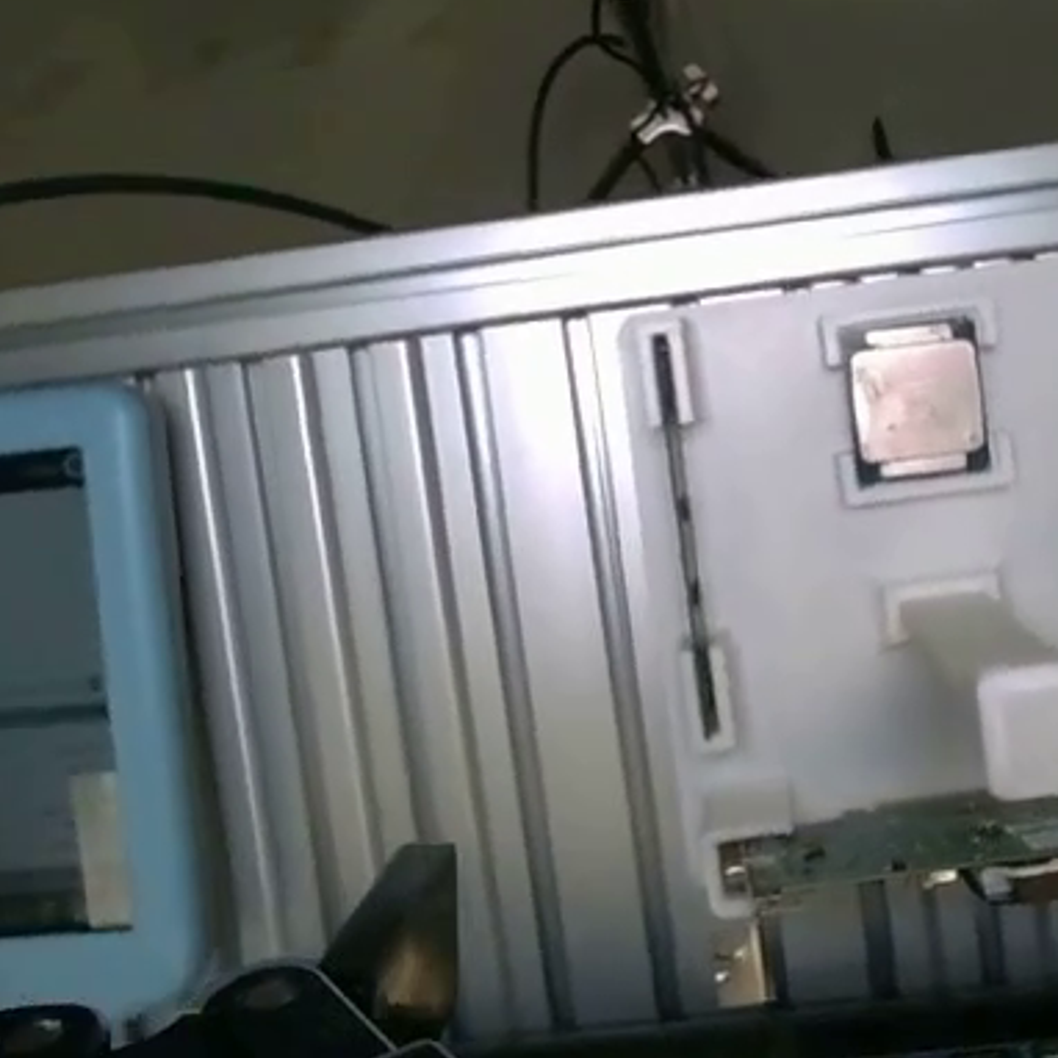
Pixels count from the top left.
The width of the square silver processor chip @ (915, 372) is 4.3 cm.
